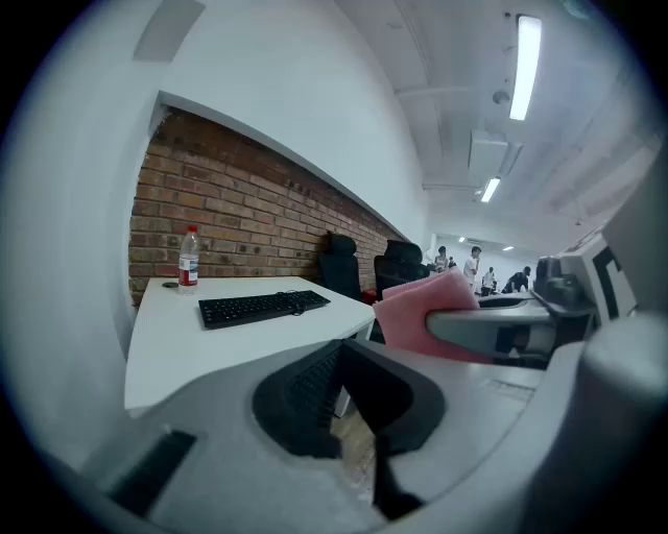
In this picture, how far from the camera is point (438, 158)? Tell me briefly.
95.2 inches, roughly.
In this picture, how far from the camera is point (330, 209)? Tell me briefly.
46.2 inches, roughly.
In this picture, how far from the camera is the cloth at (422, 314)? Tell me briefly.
5.3 inches, roughly.
